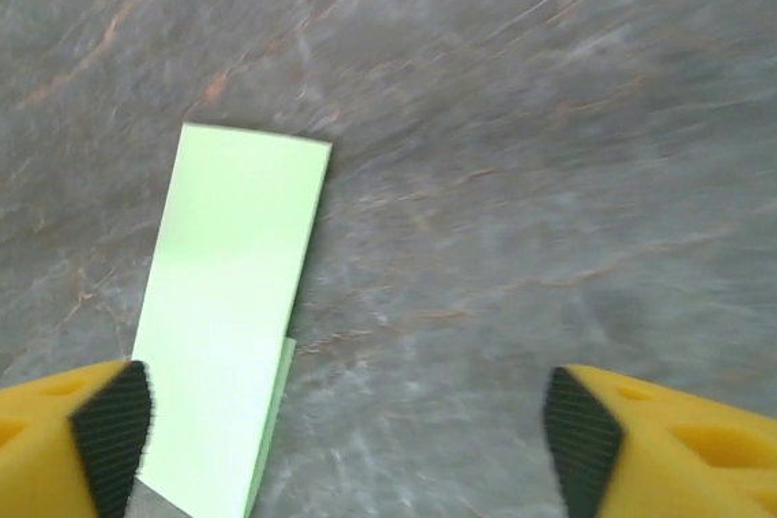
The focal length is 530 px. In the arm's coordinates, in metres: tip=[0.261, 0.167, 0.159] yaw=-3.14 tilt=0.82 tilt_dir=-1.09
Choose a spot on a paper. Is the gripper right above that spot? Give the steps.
Paper: at (246, 187)
Where the gripper would land: (502, 351)
Error right in the image ≈ -0.130 m
Error up in the image ≈ 0.082 m
Image right, in the arm's axes = (cos(yaw), sin(yaw)) = (cos(-3.14), sin(-3.14)) = (-1.000, -0.002)
Image up, in the arm's axes = (-sin(yaw), cos(yaw)) = (0.002, -1.000)
Move = error right · image right + error up · image up = -0.130 · (-1.000, -0.002) + 0.082 · (0.002, -1.000) = (0.130, -0.082) m
New position = tip + move = (0.261, 0.167) + (0.130, -0.082) = (0.391, 0.085) m
Distance to move = √(0.130² + (-0.082)²) = 0.154 m
Lined up (within 0.02 m)? 0.154 ≥ 0.02, so no
